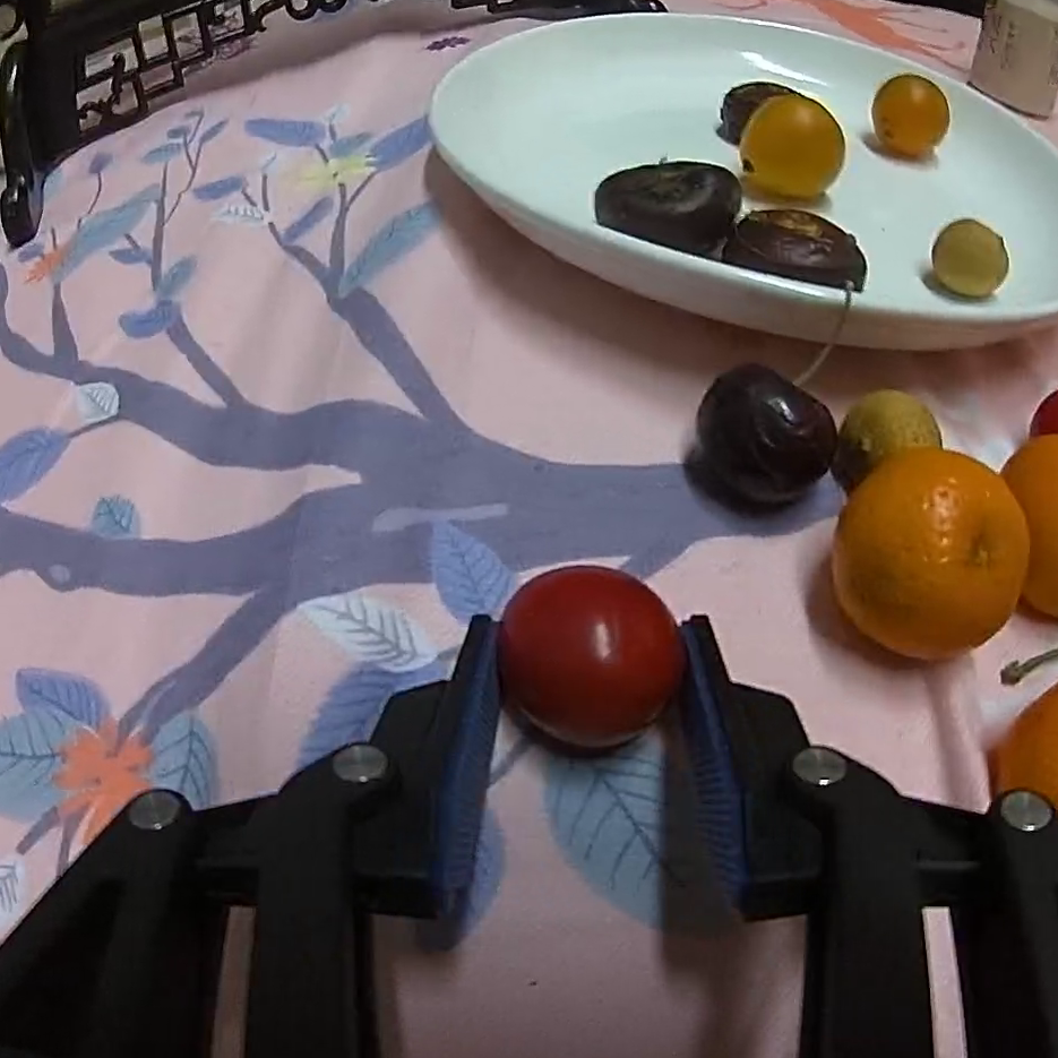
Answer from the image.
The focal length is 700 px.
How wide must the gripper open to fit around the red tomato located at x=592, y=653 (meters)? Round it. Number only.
0.03

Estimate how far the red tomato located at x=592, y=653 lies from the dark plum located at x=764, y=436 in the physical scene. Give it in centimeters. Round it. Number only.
6

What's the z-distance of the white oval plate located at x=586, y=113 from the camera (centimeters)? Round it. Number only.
27

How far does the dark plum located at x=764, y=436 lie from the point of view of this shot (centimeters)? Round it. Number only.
14

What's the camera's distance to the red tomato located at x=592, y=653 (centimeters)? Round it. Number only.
10

